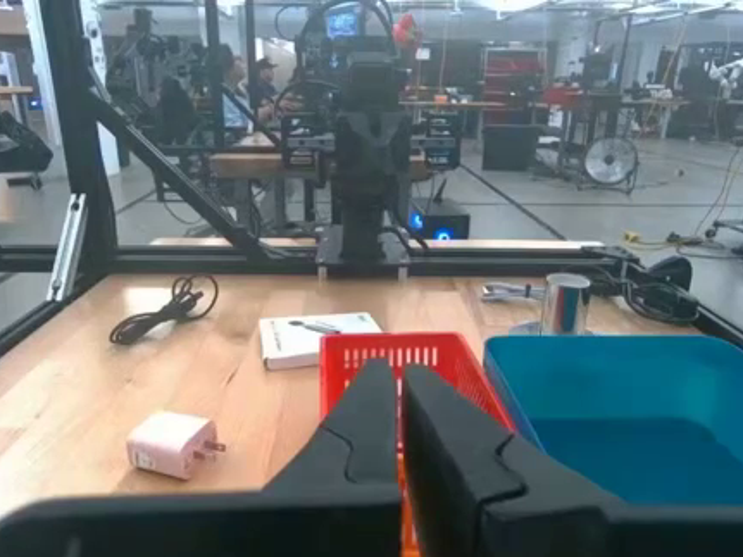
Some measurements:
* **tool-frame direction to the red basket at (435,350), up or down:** down
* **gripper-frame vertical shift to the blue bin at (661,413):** down by 17 cm
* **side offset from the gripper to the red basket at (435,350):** right by 5 cm
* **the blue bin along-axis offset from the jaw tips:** 29 cm
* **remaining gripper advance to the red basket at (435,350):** 32 cm
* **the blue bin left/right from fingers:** right by 23 cm
